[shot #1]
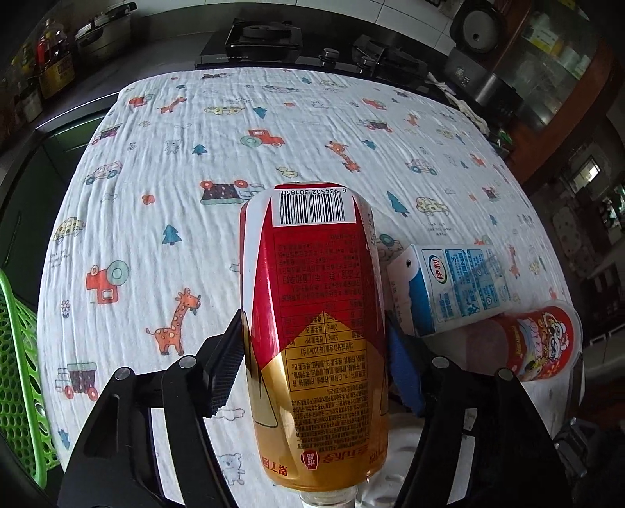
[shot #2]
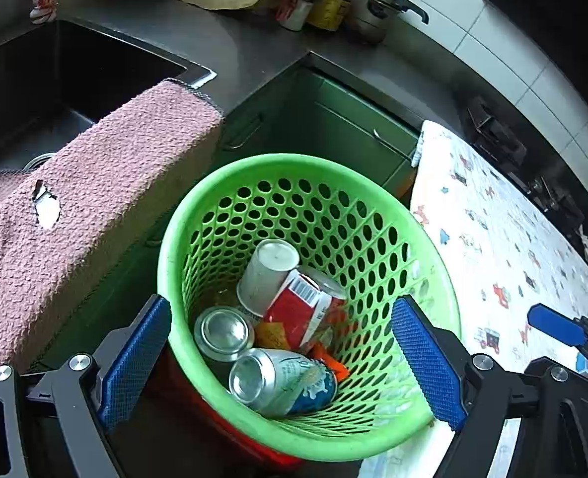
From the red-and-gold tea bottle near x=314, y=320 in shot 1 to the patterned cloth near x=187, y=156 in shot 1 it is 21 cm.
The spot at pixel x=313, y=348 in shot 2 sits 36 cm from the camera.
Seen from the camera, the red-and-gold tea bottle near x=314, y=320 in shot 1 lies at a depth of 9 cm.
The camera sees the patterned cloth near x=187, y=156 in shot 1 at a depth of 20 cm.
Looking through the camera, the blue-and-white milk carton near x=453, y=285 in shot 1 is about 15 cm away.
